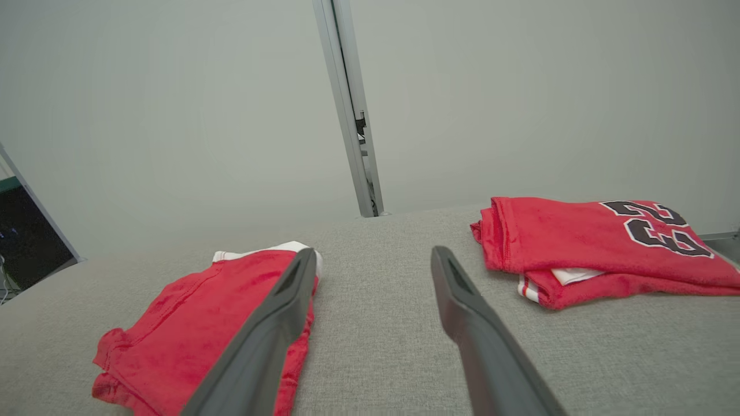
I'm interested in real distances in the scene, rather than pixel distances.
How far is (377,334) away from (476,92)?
23.67 inches

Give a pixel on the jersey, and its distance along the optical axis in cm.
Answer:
[596, 246], 26.8 cm

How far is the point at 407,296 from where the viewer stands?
0.279 meters

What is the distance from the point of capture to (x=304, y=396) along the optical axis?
0.211 meters

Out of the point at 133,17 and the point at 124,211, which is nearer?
the point at 133,17

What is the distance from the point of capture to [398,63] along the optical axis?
2.033 feet

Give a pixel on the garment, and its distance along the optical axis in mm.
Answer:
(191, 324), 233 mm

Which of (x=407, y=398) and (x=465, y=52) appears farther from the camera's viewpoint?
(x=465, y=52)

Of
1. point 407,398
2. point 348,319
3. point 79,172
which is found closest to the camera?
point 407,398

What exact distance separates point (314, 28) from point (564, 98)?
56.7 centimetres

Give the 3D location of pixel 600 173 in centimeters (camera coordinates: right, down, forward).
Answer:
(57.2, -14.2, 68.9)

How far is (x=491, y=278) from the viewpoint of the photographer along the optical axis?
0.282 m

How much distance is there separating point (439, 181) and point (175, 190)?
2.368 ft

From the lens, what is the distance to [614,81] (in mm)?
591

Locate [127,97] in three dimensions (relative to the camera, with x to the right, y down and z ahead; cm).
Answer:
(-59.3, -32.8, 68.1)

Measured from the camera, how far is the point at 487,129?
66.7cm

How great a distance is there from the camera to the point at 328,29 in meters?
0.601

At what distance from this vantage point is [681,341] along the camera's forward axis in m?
0.197

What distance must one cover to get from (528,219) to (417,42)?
0.484 m
